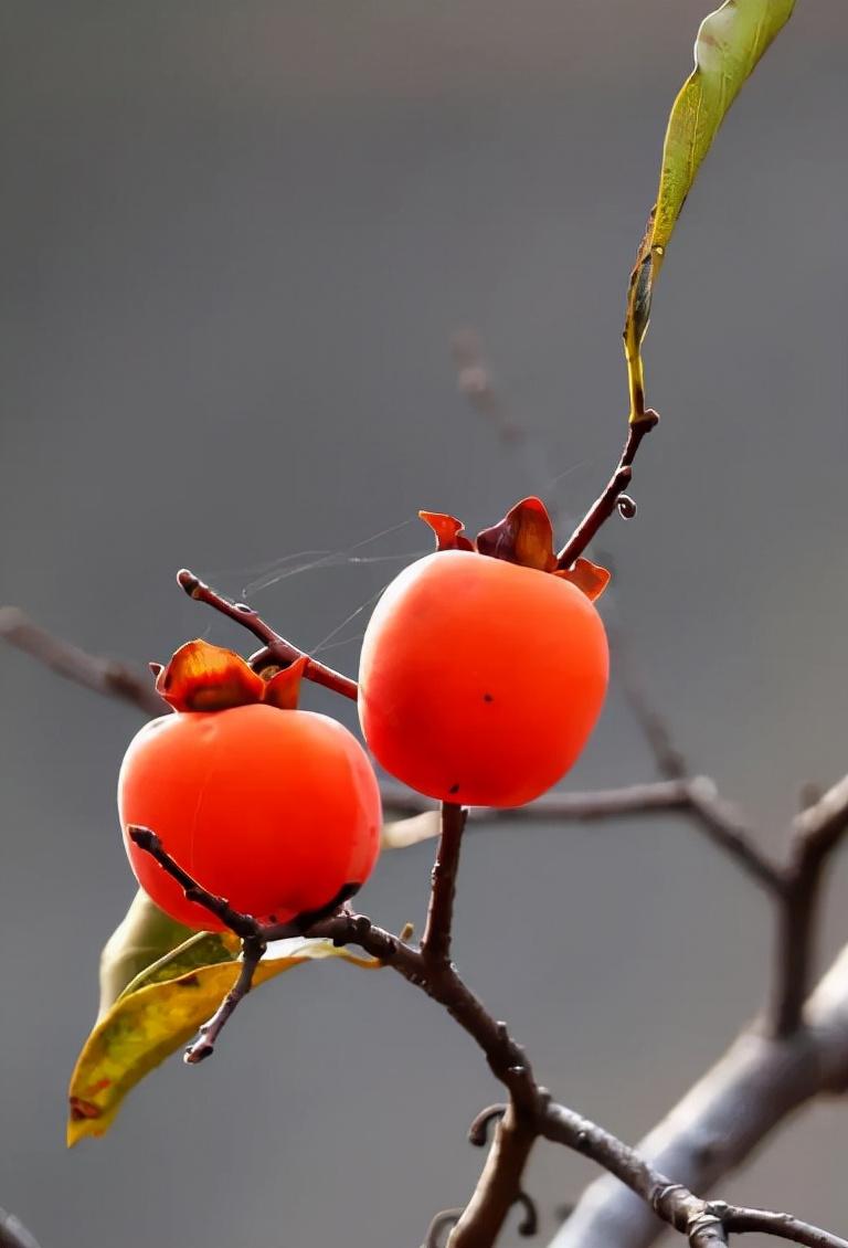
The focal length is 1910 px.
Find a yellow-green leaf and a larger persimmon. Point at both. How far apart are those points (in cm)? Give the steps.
Yellow-green leaf: pixel (162, 1029), depth ~ 43.0 cm
Larger persimmon: pixel (484, 664), depth ~ 38.1 cm
Gap in the image plane ~ 10.9 cm
Depth gap = 43.0 - 38.1 = 4.9 cm
Straight-line distance = sqrt(gap in the image plane**2 + depth gap**2) = sqrt(10.9**2 + 4.9**2) = 12.0 cm
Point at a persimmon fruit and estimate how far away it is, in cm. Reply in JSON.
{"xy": [251, 810], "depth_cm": 39.4}
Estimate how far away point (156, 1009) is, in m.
0.427
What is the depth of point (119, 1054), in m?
0.432
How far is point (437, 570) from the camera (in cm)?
38.8
